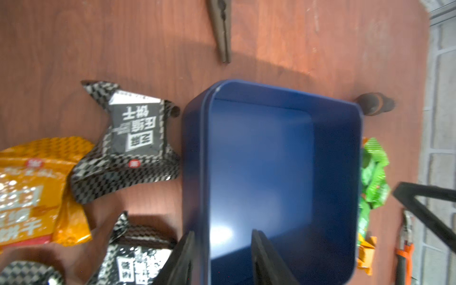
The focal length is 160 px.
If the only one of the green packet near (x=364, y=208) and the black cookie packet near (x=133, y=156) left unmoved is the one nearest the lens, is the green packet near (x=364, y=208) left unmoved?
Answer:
no
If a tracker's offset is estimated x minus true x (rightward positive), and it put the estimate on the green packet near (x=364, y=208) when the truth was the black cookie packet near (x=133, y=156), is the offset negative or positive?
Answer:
positive
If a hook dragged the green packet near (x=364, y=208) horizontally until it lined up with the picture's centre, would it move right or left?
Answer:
left
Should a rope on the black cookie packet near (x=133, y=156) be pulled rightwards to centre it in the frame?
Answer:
yes
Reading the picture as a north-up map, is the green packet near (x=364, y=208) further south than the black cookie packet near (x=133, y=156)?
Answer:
yes
